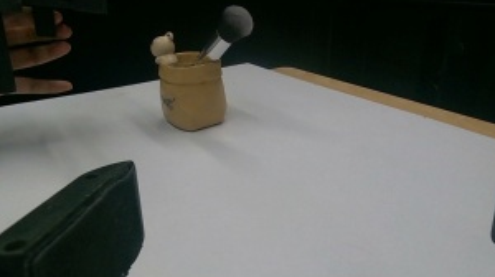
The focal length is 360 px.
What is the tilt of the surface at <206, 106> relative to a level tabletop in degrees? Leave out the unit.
88
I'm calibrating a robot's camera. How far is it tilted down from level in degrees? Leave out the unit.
24
